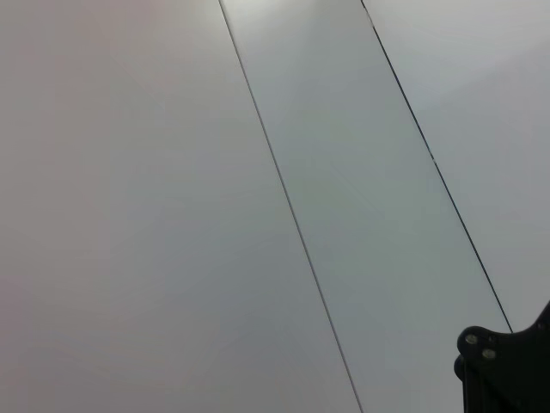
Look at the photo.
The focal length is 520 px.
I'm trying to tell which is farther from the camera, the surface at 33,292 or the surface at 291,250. the surface at 291,250
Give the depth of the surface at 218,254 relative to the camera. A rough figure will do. approximately 18 in
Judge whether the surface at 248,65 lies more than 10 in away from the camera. yes
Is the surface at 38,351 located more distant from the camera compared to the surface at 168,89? no
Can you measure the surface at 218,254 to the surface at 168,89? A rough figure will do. approximately 7 in
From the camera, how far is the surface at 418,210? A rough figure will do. approximately 30 in
